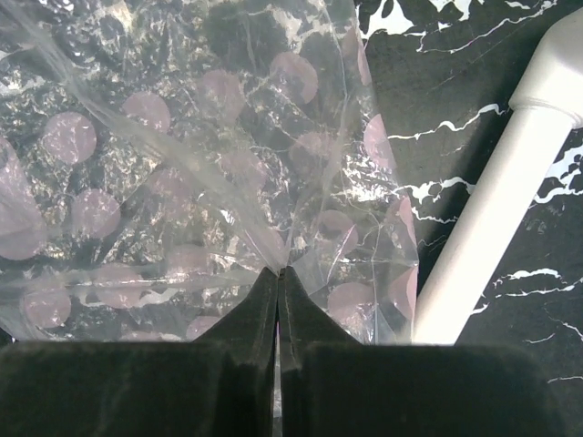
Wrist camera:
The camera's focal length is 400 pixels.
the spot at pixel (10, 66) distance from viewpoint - 20.3 centimeters
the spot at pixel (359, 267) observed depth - 20.9 centimeters
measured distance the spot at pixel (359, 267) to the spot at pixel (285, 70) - 10.8 centimeters
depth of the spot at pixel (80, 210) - 21.1 centimeters
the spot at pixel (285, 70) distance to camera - 20.1 centimeters
